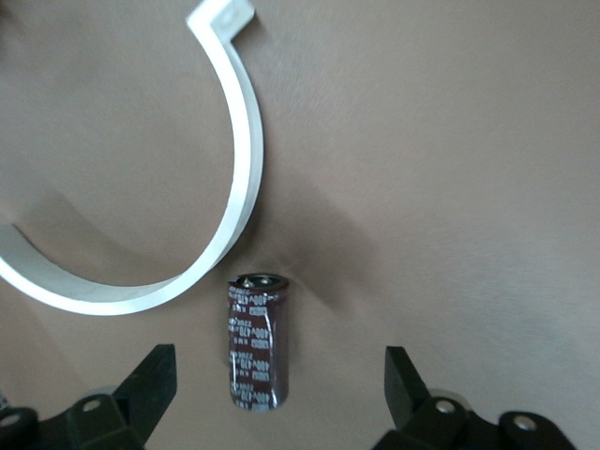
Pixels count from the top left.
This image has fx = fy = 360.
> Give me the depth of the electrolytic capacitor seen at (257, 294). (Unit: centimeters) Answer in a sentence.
Relative to the camera, the electrolytic capacitor seen at (257, 294) sits at a depth of 16.4 cm.
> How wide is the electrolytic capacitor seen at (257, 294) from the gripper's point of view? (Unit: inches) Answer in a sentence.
For the electrolytic capacitor seen at (257, 294), the width is 1.1 in.
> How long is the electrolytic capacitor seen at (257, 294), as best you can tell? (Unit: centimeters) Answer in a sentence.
Tip to tip, the electrolytic capacitor seen at (257, 294) measures about 6.5 cm.
